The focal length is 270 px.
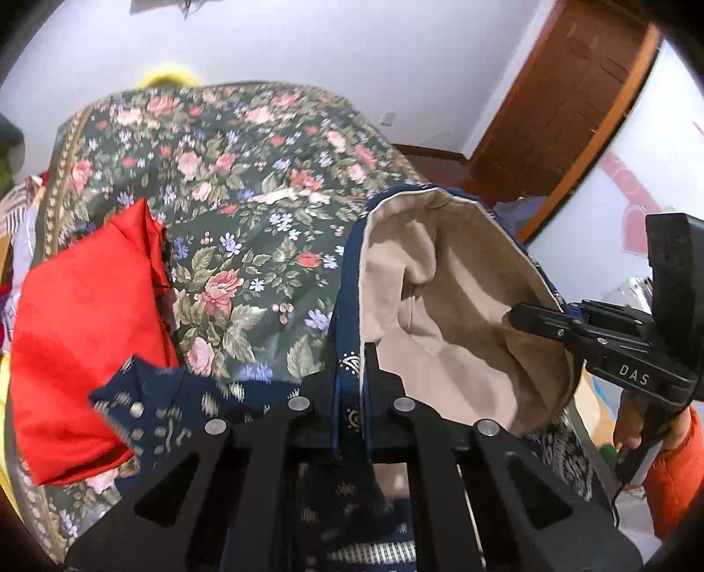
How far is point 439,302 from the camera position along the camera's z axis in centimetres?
17.2

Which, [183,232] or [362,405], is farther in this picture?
[183,232]

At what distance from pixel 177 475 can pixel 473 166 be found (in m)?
2.332

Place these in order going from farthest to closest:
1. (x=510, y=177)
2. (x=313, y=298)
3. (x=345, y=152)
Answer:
1. (x=510, y=177)
2. (x=345, y=152)
3. (x=313, y=298)

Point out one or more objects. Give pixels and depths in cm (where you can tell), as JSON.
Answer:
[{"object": "dark green floral spread", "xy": [247, 185], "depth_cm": 34.6}, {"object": "red cloth", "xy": [84, 335]}]

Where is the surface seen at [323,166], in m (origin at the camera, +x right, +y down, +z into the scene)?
(-0.045, -0.182, 0.387)

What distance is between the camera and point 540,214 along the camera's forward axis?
959 mm

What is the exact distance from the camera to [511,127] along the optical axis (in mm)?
1460

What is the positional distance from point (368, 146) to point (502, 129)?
174.9cm

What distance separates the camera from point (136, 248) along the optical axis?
0.590ft

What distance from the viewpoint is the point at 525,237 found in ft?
3.480

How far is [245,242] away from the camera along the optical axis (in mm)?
263

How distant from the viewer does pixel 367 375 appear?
9.1cm

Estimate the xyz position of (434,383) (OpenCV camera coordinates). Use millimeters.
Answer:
(51, 61, 155)

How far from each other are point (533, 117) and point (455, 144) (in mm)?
706

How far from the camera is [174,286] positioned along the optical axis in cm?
24.5

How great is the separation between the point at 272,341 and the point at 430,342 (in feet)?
0.408

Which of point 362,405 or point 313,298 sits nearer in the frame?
point 362,405
